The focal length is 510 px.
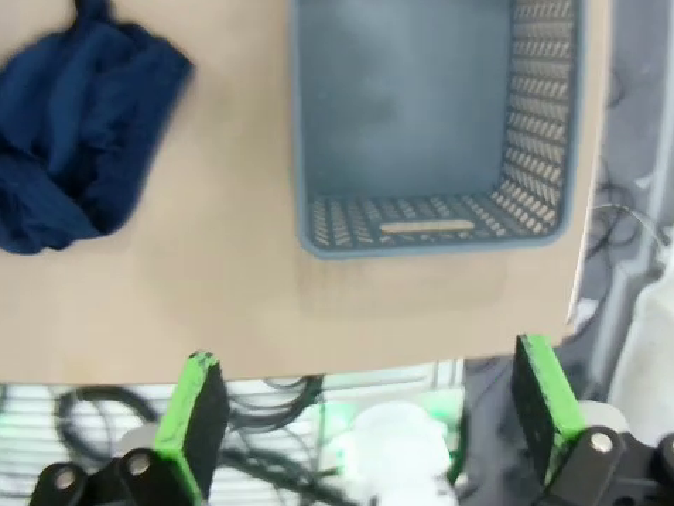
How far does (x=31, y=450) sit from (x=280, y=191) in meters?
0.670

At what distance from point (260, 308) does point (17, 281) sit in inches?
10.79

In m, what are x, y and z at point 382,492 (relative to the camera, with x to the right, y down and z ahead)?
(0.057, 0.329, 0.655)

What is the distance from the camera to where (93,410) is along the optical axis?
2.372 feet

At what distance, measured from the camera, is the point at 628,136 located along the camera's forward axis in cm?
146.8

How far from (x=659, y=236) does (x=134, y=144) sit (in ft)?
5.622

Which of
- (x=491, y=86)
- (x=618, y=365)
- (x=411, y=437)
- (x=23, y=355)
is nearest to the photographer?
(x=491, y=86)

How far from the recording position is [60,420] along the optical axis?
0.704 metres

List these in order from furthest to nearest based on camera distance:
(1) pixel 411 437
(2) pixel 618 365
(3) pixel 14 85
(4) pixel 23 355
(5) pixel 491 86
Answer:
(2) pixel 618 365
(1) pixel 411 437
(4) pixel 23 355
(5) pixel 491 86
(3) pixel 14 85

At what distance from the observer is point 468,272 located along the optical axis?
1.793 ft

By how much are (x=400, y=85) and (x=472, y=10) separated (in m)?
0.102

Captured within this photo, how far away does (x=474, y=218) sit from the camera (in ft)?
1.457

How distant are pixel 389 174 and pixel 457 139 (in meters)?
0.075

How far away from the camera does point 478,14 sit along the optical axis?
440mm

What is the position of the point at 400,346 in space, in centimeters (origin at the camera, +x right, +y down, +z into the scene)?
(7.1, 10.6, 57.3)

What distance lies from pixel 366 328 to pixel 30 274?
0.374 meters

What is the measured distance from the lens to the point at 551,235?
40.0 centimetres

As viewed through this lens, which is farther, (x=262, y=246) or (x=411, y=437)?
(x=411, y=437)

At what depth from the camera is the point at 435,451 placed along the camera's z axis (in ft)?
2.350

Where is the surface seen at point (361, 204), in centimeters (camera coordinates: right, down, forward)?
(2.2, -4.6, 48.5)

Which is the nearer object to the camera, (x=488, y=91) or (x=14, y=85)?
(x=14, y=85)

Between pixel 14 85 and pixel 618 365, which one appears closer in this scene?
pixel 14 85

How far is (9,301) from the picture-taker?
49.6 cm
